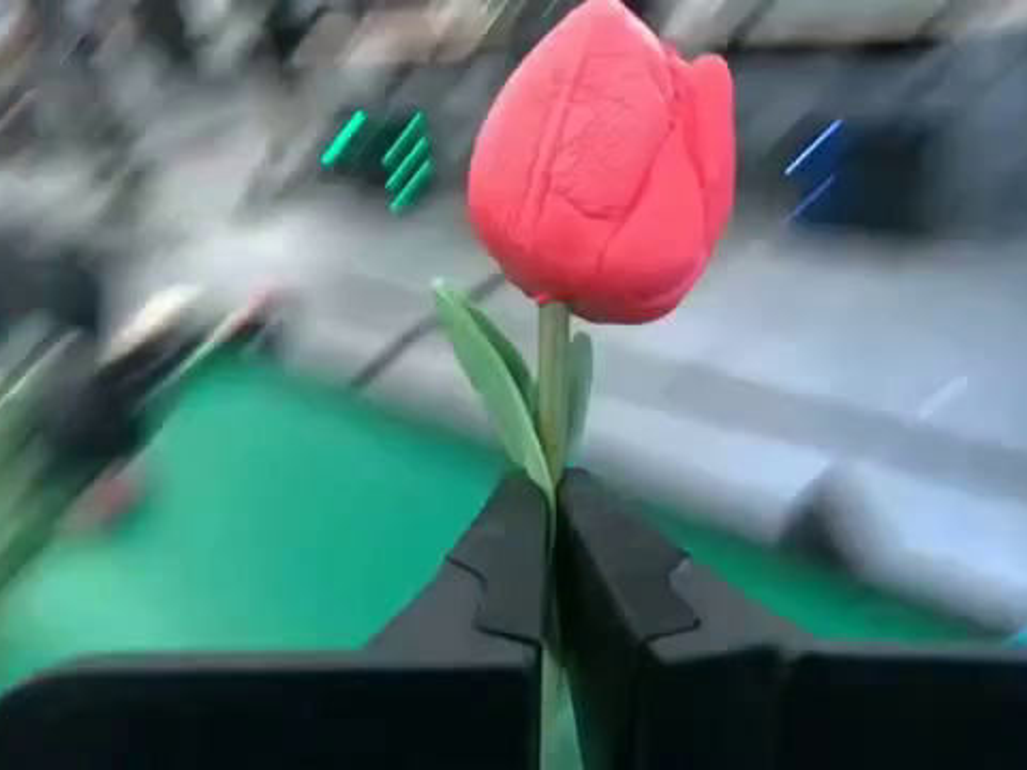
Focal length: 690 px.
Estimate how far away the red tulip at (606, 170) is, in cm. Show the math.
Physical size ~ 4.0 cm
Edges: (535, 299), (673, 53)
Apparent size = sqrt((673 - 535)**2 + (299 - 53)**2) = 282 px
Distance from the camera = focal length * physical size / apparent size = 690 * 4.0 / 282 = 9.8 cm
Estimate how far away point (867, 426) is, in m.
1.779
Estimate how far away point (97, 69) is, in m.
4.053
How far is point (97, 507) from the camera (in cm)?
59.2
